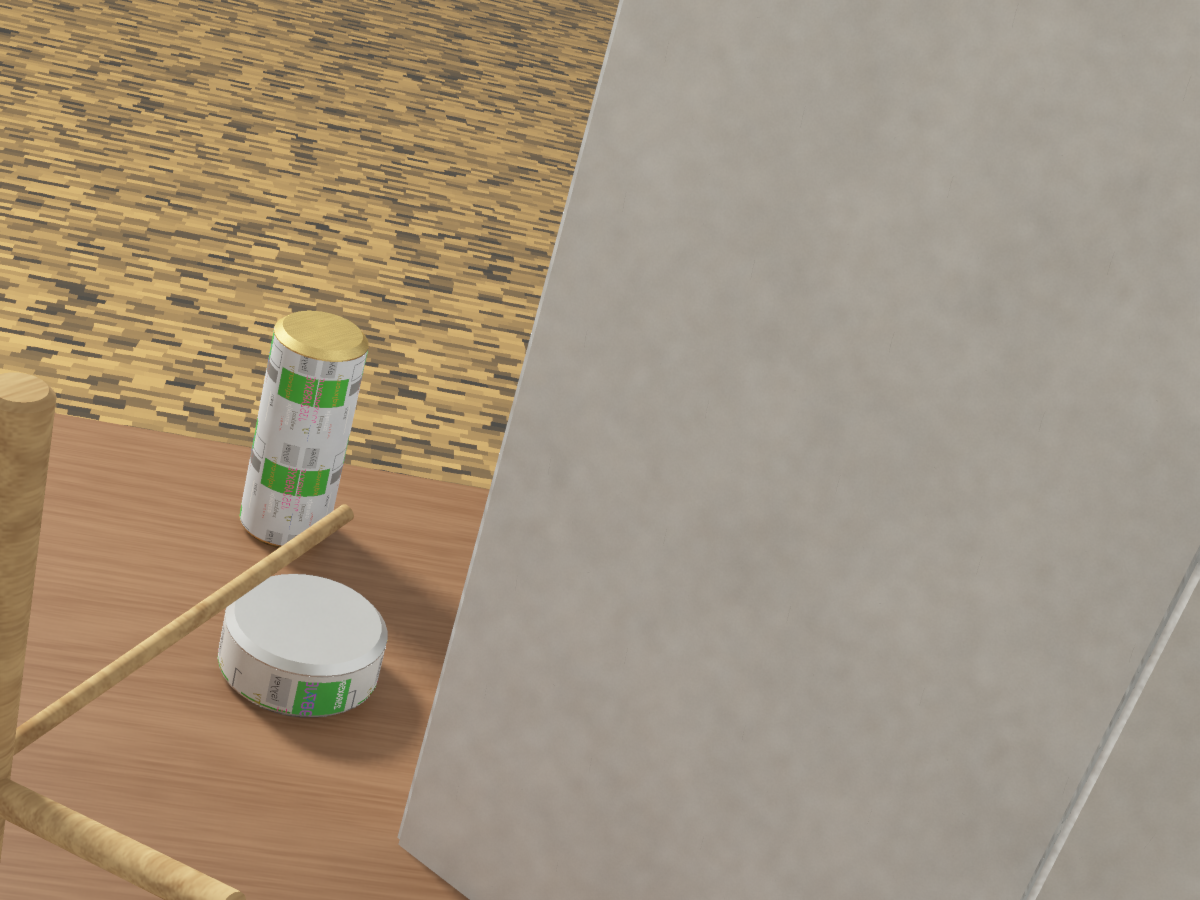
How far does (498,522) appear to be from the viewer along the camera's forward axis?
758 mm

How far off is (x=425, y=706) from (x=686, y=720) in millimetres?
256

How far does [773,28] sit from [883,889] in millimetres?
330

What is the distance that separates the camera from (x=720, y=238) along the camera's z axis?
655 mm

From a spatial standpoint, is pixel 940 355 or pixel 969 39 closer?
pixel 969 39

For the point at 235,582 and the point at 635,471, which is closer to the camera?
the point at 235,582

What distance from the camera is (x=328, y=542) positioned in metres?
1.055

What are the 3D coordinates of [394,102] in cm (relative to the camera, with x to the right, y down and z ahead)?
(-47.8, -80.8, 414.0)

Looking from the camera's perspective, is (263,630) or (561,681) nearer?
(561,681)

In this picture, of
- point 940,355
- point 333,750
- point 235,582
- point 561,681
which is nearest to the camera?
point 235,582

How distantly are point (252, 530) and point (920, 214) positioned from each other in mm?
543

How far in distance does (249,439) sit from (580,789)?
2.029 meters

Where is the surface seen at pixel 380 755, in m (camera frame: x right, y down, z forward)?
(-0.112, 0.155, 0.905)

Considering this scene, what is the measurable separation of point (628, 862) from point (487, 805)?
0.255ft

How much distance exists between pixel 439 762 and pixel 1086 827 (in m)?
0.315

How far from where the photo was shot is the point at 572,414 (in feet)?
2.357

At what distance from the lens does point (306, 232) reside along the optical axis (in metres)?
3.413

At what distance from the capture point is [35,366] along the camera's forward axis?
2748 mm

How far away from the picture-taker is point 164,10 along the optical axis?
427.8 centimetres

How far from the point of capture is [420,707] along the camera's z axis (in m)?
0.946

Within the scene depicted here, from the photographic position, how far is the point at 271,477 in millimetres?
1012

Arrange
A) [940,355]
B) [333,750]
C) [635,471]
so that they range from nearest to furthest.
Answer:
[940,355] < [635,471] < [333,750]

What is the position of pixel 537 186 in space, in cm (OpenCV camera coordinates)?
(-13.8, -58.0, 391.9)
